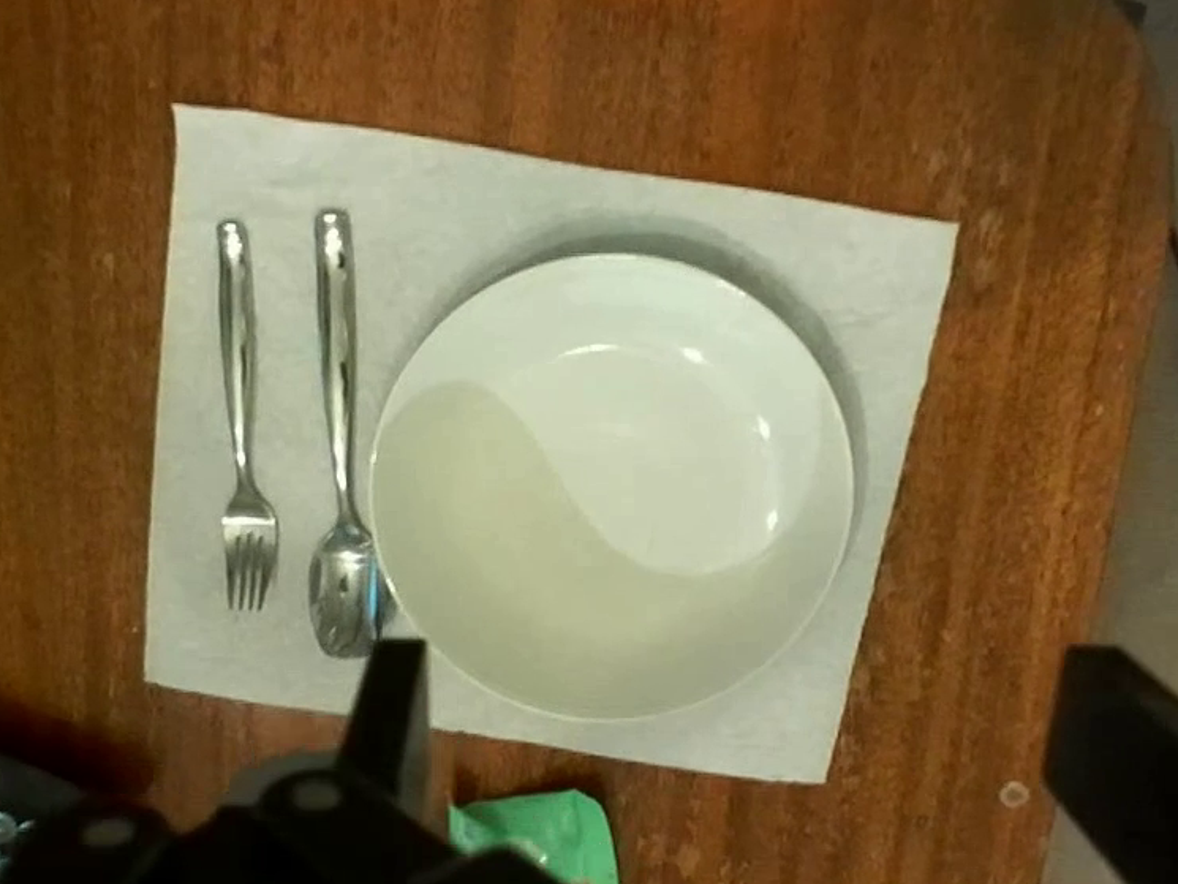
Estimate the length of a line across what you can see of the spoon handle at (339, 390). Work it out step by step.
True size ≈ 14.1 cm
Edge pixels: (332, 210), (345, 519)
Size in pixels = √((345 − 332)² + (519 − 210)²) = 309 px
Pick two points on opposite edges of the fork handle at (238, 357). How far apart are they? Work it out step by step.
True size ≈ 11.8 cm
Edge pixels: (232, 220), (245, 479)
Size in pixels = √((245 − 232)² + (479 − 220)²) = 259 px
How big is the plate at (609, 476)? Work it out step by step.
True size ≈ 21.6 cm
Edge pixels: (370, 487), (853, 487)
Size in pixels = 853 − 370 = 483 px
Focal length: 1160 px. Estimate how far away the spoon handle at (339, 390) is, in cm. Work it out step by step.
Depth = focal length × true size ÷ size in pixels = 1160 × 14.1 ÷ 309 = 52.9 cm
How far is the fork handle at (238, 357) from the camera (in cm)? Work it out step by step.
Depth = focal length × true size ÷ size in pixels = 1160 × 11.8 ÷ 259 = 52.8 cm
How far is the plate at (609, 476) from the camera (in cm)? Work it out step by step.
Depth = focal length × true size ÷ size in pixels = 1160 × 21.6 ÷ 483 = 51.9 cm
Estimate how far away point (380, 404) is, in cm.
54.0
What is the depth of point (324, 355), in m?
0.533
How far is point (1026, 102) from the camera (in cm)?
49.6
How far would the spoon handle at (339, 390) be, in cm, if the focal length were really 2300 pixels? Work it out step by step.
Depth = focal length × true size ÷ size in pixels = 2300 × 14.1 ÷ 309 = 105.0 cm
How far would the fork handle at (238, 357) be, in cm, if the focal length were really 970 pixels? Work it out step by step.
Depth = focal length × true size ÷ size in pixels = 970 × 11.8 ÷ 259 = 44.2 cm
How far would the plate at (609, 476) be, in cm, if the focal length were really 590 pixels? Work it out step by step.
Depth = focal length × true size ÷ size in pixels = 590 × 21.6 ÷ 483 = 26.4 cm
